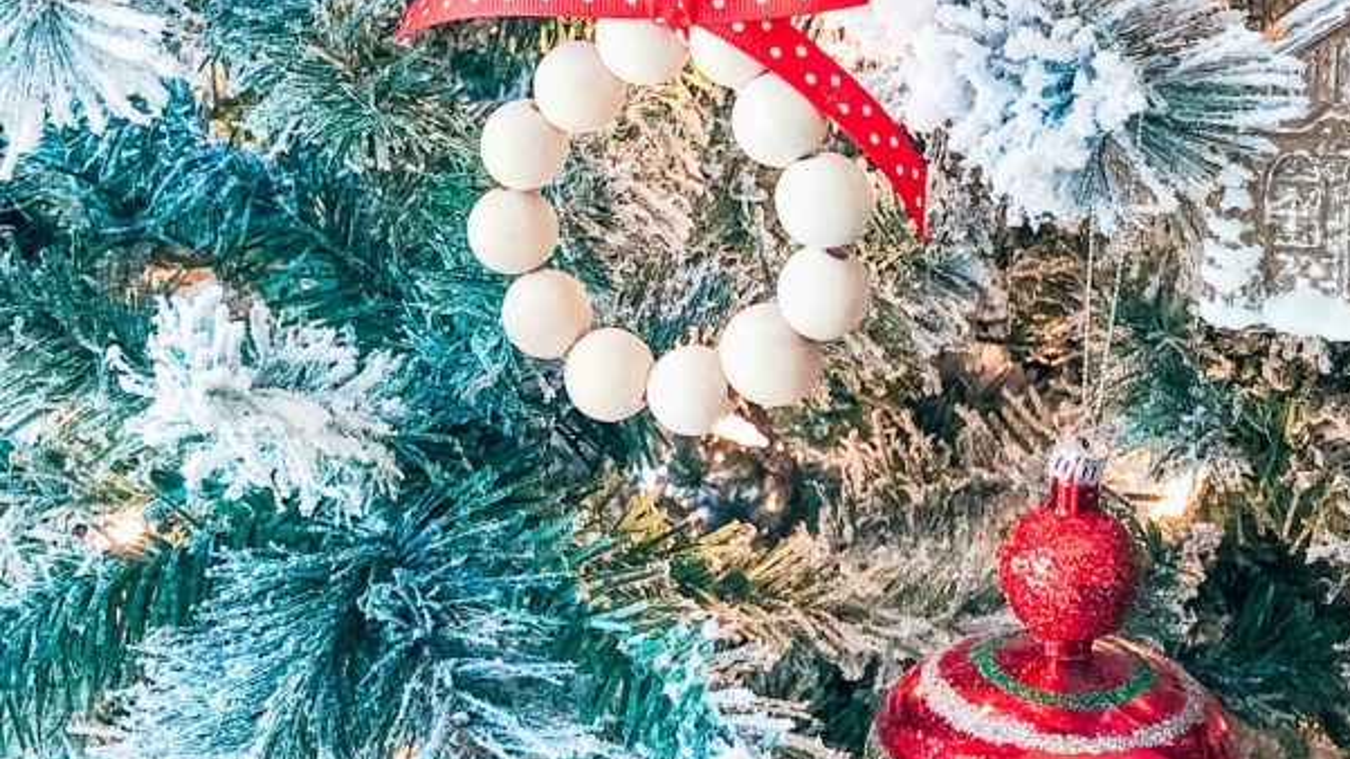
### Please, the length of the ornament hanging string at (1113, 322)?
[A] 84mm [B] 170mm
A

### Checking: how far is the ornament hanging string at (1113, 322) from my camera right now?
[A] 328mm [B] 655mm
B

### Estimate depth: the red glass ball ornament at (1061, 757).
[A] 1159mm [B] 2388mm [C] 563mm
C

